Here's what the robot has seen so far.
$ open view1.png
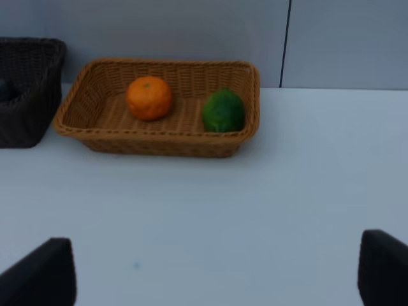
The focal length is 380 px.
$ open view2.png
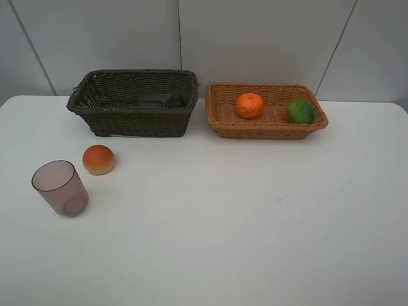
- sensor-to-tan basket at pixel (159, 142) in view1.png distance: 540 millimetres
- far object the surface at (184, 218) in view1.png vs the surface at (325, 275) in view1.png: The surface at (184, 218) in view1.png
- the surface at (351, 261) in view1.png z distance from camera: 442 millimetres
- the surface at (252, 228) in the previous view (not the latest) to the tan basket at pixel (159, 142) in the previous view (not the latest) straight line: 174 millimetres
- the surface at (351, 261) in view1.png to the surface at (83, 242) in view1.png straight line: 318 millimetres
